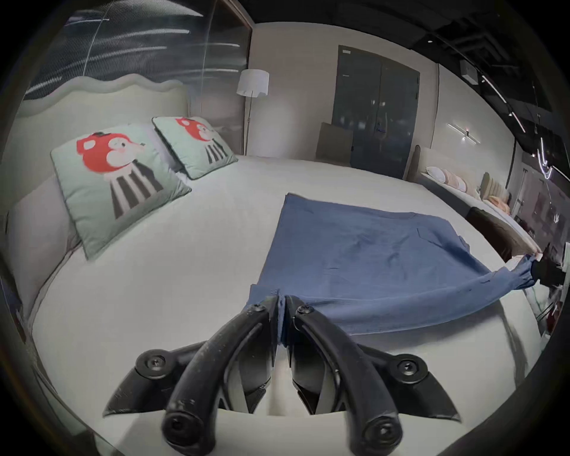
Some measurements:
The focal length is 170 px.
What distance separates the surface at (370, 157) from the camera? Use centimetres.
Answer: 241 cm
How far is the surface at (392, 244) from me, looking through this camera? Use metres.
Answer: 0.34 m
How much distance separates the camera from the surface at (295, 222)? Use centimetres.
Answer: 40 cm
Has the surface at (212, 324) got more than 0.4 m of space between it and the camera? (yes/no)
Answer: no
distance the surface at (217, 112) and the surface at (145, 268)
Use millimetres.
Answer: 1971 mm
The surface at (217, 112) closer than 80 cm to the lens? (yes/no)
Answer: no
